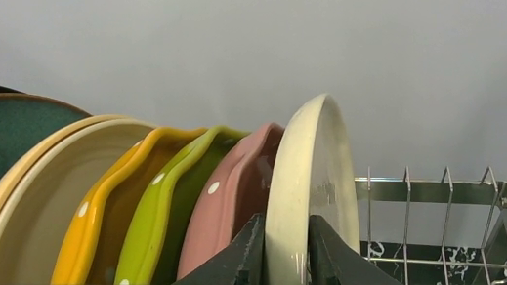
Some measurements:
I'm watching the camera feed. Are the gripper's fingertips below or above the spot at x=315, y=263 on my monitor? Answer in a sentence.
The gripper's fingertips appear above the spot at x=315, y=263 in the 2D image.
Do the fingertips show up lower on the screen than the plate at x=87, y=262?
No.
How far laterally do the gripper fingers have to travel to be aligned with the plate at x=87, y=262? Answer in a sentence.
The horizontal offset in the image from the tool tip to the plate at x=87, y=262 is 78mm left.
